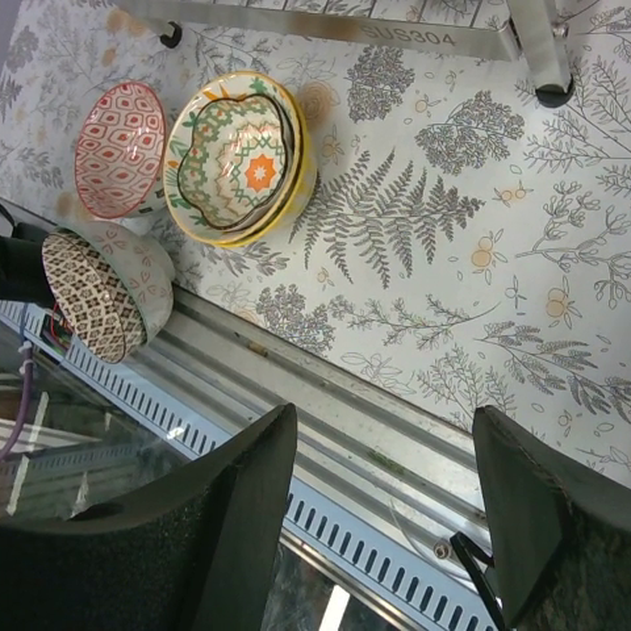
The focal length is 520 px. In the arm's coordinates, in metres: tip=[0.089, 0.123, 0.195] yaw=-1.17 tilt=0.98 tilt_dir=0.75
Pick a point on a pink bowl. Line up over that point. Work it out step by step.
Pink bowl: pixel (121, 143)
Going straight down, the gripper lands at: (527, 358)
Gap right in the image ~ -0.352 m
Gap up in the image ~ 0.188 m
Image right, in the arm's axes = (cos(yaw), sin(yaw)) = (cos(-1.17), sin(-1.17)) = (0.390, -0.921)
Image up, in the arm's axes = (-sin(yaw), cos(yaw)) = (0.921, 0.390)
Move = gap right * image right + gap up * image up = -0.352 * (0.390, -0.921) + 0.188 * (0.921, 0.390) = (0.036, 0.398) m
Target = tip + move = (0.089, 0.123) + (0.036, 0.398) = (0.125, 0.521) m
Length of the move = sqrt(0.036**2 + 0.398**2) = 0.400 m
Lined up already (within 0.02 m)? 0.400 >= 0.02, so no
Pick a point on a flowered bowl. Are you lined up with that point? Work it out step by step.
Flowered bowl: pixel (243, 84)
Going straight down, the gripper lands at: (527, 358)
Gap right in the image ~ -0.183 m
Gap up in the image ~ 0.191 m
Image right, in the arm's axes = (cos(yaw), sin(yaw)) = (cos(-1.17), sin(-1.17)) = (0.390, -0.921)
Image up, in the arm's axes = (-sin(yaw), cos(yaw)) = (0.921, 0.390)
Move = gap right * image right + gap up * image up = -0.183 * (0.390, -0.921) + 0.191 * (0.921, 0.390) = (0.105, 0.243) m
Target = tip + move = (0.089, 0.123) + (0.105, 0.243) = (0.194, 0.366) m
Length of the move = sqrt(0.105**2 + 0.243**2) = 0.265 m
Lined up (within 0.02 m)? 0.265 >= 0.02, so no
